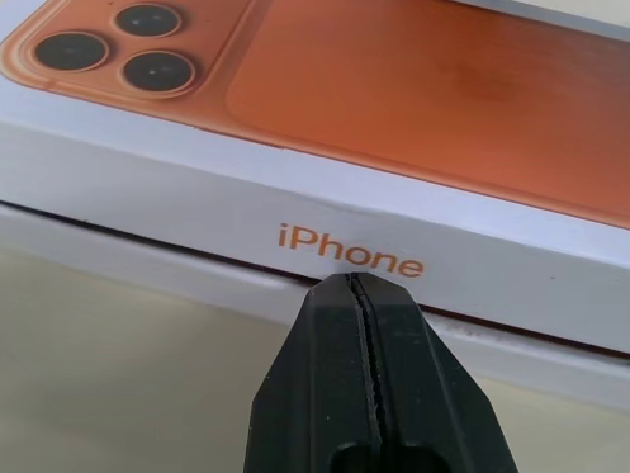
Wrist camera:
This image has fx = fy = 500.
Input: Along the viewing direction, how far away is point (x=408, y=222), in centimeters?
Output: ~8.5 centimeters
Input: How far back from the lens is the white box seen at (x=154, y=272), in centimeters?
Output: ~11.2 centimeters
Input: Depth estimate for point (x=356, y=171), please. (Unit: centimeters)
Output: ~8.9 centimeters
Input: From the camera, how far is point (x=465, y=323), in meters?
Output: ~0.105 meters
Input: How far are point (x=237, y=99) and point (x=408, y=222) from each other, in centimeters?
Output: ~4.1 centimeters
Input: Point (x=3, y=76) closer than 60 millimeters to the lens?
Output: Nope
